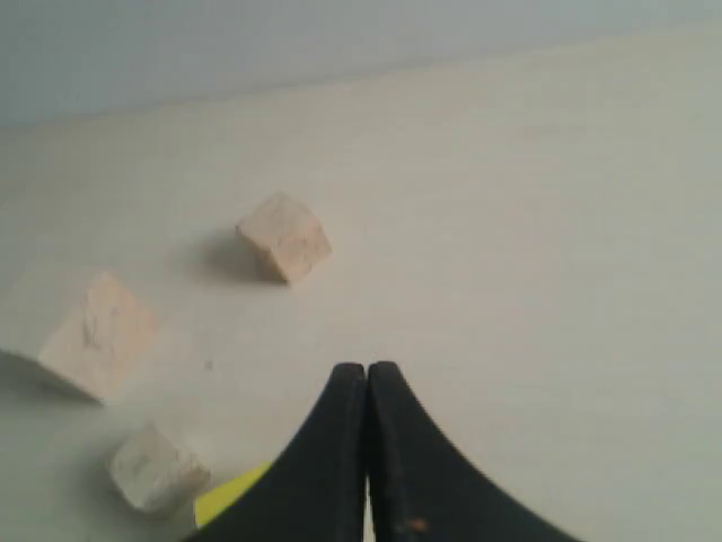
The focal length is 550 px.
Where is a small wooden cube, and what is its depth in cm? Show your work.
Location: (284, 235)
Opposite edges: (258, 207), (309, 273)
Span in pixels = √((309 - 258)² + (273 - 207)²) = 83 px
True span ≈ 6.8 cm
Depth = focal length · true span / span in pixels = 550 · 6.8 / 83 = 45.1 cm
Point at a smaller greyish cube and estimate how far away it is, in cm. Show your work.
Location: (156, 465)
Opposite edges: (124, 442), (183, 501)
Span in pixels = √((183 - 124)² + (501 - 442)²) = 83 px
True span ≈ 5.2 cm
Depth = focal length · true span / span in pixels = 550 · 5.2 / 83 = 34.5 cm
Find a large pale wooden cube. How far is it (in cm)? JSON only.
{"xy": [98, 334], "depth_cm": 40.9}
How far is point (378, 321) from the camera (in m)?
0.409
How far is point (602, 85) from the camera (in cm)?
51.0
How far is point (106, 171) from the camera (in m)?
0.655
